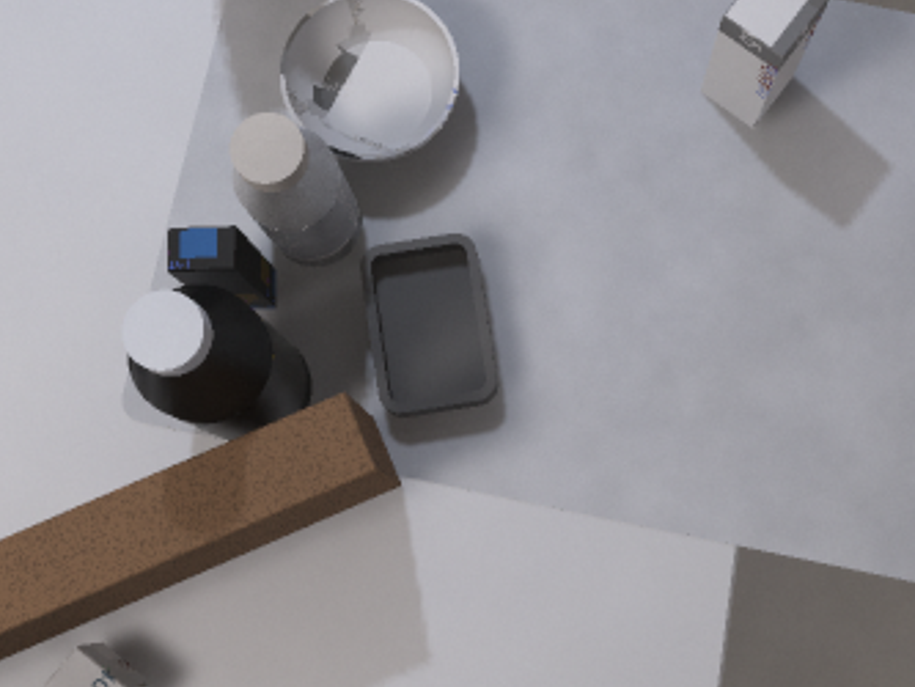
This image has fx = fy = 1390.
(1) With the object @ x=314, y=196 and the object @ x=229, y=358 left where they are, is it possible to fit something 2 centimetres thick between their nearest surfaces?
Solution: yes
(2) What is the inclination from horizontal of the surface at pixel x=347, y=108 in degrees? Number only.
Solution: 0
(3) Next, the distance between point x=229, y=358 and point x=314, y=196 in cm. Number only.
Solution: 9
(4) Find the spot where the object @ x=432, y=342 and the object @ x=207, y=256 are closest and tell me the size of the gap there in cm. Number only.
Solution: 4
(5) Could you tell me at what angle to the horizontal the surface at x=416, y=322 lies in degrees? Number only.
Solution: 0
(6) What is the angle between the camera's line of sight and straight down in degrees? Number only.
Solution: 11
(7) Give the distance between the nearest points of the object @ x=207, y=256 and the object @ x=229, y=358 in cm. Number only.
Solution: 1
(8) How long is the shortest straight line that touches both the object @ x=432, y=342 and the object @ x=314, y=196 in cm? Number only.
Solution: 1
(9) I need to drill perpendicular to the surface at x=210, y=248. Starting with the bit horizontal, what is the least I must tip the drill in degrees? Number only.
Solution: 90
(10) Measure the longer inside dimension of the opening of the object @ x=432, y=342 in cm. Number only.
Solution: 7
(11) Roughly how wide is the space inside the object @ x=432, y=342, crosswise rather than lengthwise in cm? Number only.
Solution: 5
